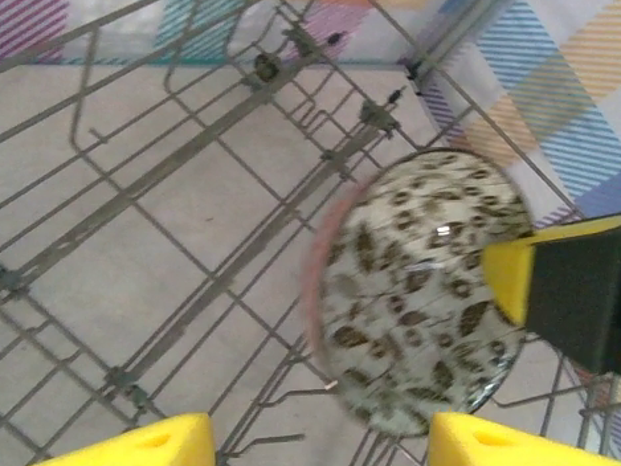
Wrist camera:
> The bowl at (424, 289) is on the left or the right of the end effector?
right
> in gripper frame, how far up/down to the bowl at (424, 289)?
down 0.055 m
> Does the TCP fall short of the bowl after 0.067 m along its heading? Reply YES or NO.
YES
